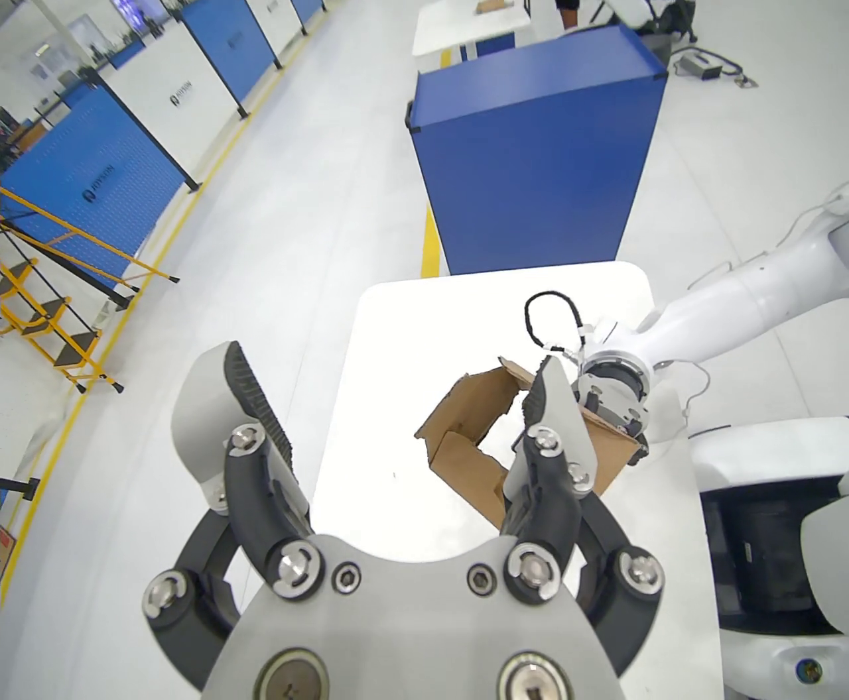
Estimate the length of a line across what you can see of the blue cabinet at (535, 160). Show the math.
Actual span ≈ 61.7 cm
Opposite edges: (426, 188), (653, 130)
Apparent span = √((653 - 426)² + (188 - 130)²) = 234 px
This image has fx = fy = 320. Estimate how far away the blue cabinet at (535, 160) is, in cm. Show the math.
Distance = focal length · actual span / apparent span = 320 · 61.7 / 234 = 84.4 cm
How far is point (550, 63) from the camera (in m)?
0.81
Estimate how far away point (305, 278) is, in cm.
191.9
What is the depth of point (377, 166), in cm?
228.1
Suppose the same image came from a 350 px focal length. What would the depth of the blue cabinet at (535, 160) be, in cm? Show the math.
Distance = focal length · actual span / apparent span = 350 · 61.7 / 234 = 92.3 cm
